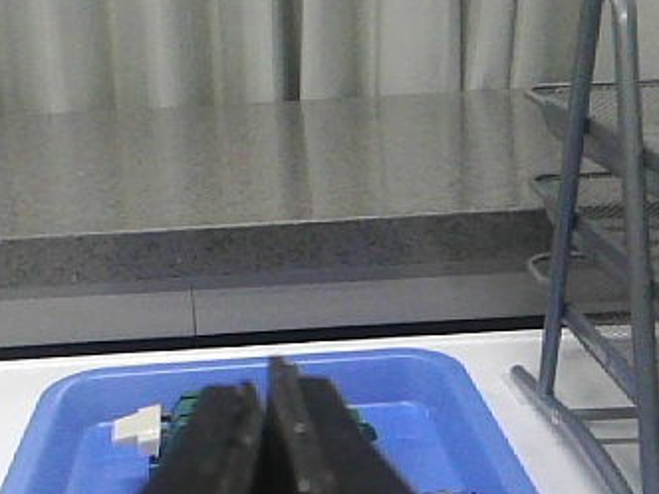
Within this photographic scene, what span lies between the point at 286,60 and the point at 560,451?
2.632 feet

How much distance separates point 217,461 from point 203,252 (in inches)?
24.97

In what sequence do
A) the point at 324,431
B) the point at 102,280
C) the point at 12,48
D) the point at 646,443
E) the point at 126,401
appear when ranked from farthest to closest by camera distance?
the point at 12,48 > the point at 102,280 > the point at 126,401 > the point at 646,443 > the point at 324,431

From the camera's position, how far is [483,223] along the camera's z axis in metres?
0.74

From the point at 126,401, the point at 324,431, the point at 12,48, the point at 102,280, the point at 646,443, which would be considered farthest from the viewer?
the point at 12,48

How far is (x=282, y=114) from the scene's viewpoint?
46.51 inches

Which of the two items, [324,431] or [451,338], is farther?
[451,338]

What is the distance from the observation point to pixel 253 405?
0.371 ft

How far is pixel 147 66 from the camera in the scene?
1247 millimetres

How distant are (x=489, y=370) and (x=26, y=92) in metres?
0.81

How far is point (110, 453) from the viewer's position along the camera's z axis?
1.914ft

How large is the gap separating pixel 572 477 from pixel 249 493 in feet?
1.63

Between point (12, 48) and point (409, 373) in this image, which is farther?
point (12, 48)

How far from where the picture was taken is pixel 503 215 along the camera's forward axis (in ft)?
2.42

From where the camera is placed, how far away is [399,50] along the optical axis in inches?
49.49

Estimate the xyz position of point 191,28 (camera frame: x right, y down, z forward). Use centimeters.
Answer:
(-17.8, -28.3, 124.4)

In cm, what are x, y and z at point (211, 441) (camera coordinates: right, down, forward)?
(-1.2, 2.0, 10.2)

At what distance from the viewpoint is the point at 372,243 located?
736 millimetres

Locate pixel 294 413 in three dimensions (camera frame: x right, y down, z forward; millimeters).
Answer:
(-4, 18, 108)

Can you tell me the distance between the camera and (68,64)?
122.6 cm

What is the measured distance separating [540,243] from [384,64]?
57.1cm

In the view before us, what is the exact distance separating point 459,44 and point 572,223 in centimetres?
76.0

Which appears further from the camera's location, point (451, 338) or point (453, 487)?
point (451, 338)
